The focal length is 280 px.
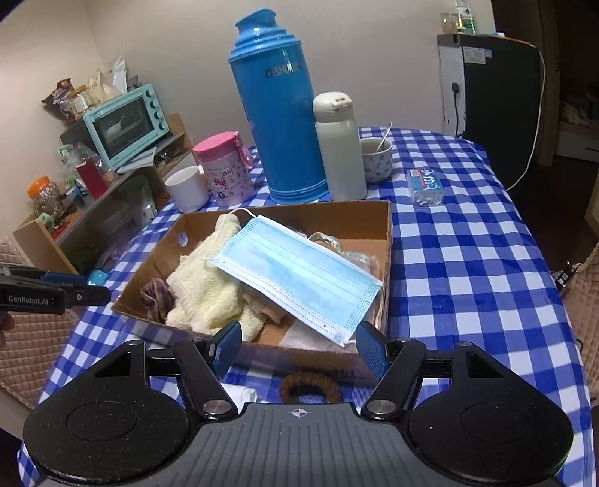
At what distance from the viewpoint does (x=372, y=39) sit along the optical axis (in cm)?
80.0

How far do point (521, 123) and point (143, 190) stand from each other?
1.501m

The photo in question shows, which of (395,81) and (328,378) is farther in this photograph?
(395,81)

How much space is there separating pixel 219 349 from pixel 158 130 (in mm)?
1408

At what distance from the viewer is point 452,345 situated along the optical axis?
0.807 ft

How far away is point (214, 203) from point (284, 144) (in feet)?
0.762

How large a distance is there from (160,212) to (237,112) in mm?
747

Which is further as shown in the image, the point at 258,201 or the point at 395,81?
the point at 395,81

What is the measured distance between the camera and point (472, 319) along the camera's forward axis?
25.9 cm

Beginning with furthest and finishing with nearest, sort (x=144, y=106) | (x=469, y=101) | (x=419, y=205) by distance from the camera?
(x=144, y=106)
(x=469, y=101)
(x=419, y=205)

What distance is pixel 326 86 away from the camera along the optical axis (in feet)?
3.242

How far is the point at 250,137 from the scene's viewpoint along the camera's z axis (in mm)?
1218

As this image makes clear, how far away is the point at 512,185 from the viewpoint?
0.719 meters

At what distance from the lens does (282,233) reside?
33.1 cm

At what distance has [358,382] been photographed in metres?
0.238

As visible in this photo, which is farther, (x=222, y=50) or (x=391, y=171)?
(x=222, y=50)

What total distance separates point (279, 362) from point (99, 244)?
119.5cm

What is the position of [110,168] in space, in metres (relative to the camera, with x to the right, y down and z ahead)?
(-0.767, -0.371, 0.906)

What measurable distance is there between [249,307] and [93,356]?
0.954 ft

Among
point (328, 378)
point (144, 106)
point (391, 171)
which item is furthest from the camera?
point (144, 106)

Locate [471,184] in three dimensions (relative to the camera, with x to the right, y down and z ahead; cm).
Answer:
(32.6, -14.2, 44.2)

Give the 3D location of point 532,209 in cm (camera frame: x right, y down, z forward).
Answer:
(88.8, -18.7, 77.5)

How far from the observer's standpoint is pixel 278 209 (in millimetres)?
390
